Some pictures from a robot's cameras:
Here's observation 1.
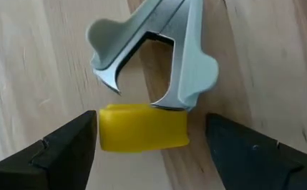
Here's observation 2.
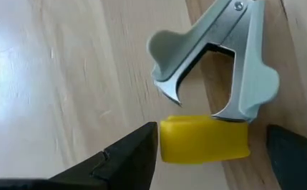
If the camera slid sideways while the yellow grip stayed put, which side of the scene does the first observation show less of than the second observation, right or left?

left

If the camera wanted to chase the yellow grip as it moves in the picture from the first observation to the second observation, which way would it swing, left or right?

right

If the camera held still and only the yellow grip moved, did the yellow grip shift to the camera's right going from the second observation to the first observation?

no

